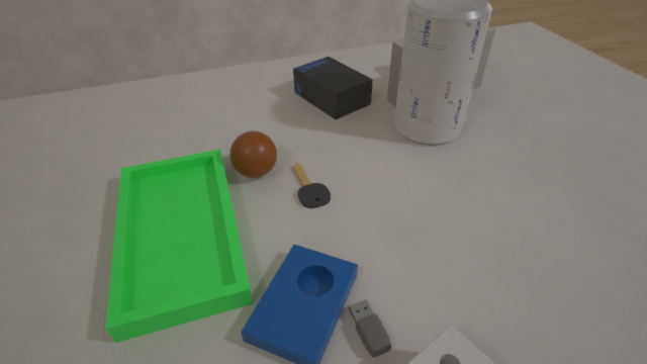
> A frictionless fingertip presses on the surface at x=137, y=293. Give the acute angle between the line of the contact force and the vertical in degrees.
0
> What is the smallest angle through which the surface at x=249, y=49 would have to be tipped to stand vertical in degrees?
0
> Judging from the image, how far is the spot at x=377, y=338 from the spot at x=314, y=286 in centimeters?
5
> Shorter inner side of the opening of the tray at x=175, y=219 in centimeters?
7
